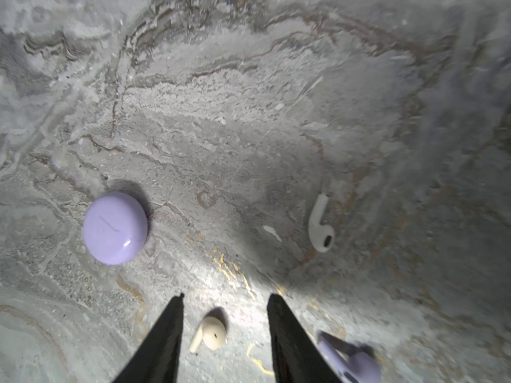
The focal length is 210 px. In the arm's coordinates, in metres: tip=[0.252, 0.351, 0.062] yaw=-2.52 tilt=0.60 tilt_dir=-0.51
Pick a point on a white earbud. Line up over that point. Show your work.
White earbud: pixel (318, 234)
Spot straight below the gripper: (246, 270)
Gap right in the picture ~ 0.046 m
Gap up in the picture ~ 0.026 m
Picture right, in the arm's axes = (cos(yaw), sin(yaw)) = (cos(-2.52), sin(-2.52)) = (-0.813, -0.582)
Picture up, in the arm's axes = (-sin(yaw), cos(yaw)) = (0.582, -0.813)
Move = gap right * picture right + gap up * picture up = 0.046 * (-0.813, -0.582) + 0.026 * (0.582, -0.813) = (-0.022, -0.048) m
New position = tip + move = (0.252, 0.351) + (-0.022, -0.048) = (0.230, 0.303) m
Length of the move = sqrt((-0.022)**2 + (-0.048)**2) = 0.053 m
Lined up already (within 0.02 m)? 0.053 >= 0.02, so no
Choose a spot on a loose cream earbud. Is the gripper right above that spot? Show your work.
Loose cream earbud: pixel (212, 333)
Spot straight below the gripper: (246, 270)
Gap right in the picture ~ -0.019 m
Gap up in the picture ~ -0.034 m
Picture right, in the arm's axes = (cos(yaw), sin(yaw)) = (cos(-2.52), sin(-2.52)) = (-0.813, -0.582)
Picture up, in the arm's axes = (-sin(yaw), cos(yaw)) = (0.582, -0.813)
Move = gap right * picture right + gap up * picture up = -0.019 * (-0.813, -0.582) + (-0.034) * (0.582, -0.813) = (-0.004, 0.039) m
New position = tip + move = (0.252, 0.351) + (-0.004, 0.039) = (0.248, 0.390) m
Length of the move = sqrt((-0.004)**2 + 0.039**2) = 0.039 m
Lined up (within 0.02 m)? 0.039 >= 0.02, so no
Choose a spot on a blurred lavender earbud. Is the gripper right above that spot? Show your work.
Blurred lavender earbud: pixel (352, 361)
Spot straight below the gripper: (246, 270)
Gap right in the picture ~ 0.063 m
Gap up in the picture ~ -0.041 m
Picture right, in the arm's axes = (cos(yaw), sin(yaw)) = (cos(-2.52), sin(-2.52)) = (-0.813, -0.582)
Picture up, in the arm's axes = (-sin(yaw), cos(yaw)) = (0.582, -0.813)
Move = gap right * picture right + gap up * picture up = 0.063 * (-0.813, -0.582) + (-0.041) * (0.582, -0.813) = (-0.075, -0.003) m
New position = tip + move = (0.252, 0.351) + (-0.075, -0.003) = (0.177, 0.348) m
Length of the move = sqrt((-0.075)**2 + (-0.003)**2) = 0.075 m
Lined up (within 0.02 m)? 0.075 >= 0.02, so no
